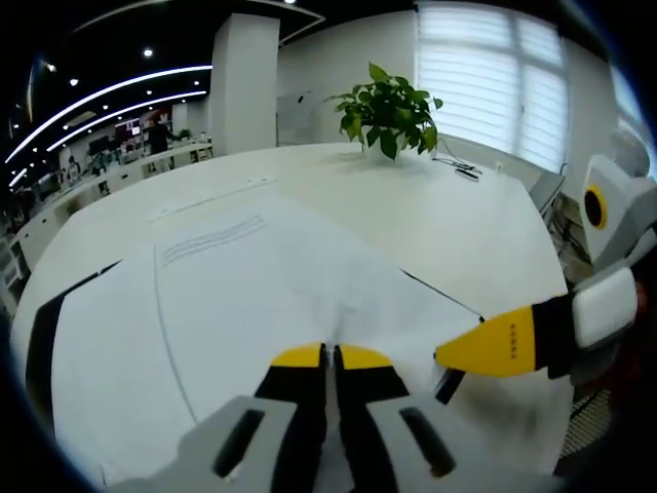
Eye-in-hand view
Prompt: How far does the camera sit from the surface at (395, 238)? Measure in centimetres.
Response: Around 24.9 cm.

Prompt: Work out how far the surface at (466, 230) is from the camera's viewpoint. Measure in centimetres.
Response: It's roughly 28.3 cm from the lens.

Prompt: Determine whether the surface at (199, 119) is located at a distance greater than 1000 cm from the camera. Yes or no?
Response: no

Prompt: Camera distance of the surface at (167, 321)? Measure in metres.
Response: 0.119 m from the camera.

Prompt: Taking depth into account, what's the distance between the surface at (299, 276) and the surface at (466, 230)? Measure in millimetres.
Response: approx 262 mm

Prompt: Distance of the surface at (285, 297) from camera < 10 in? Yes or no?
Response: yes

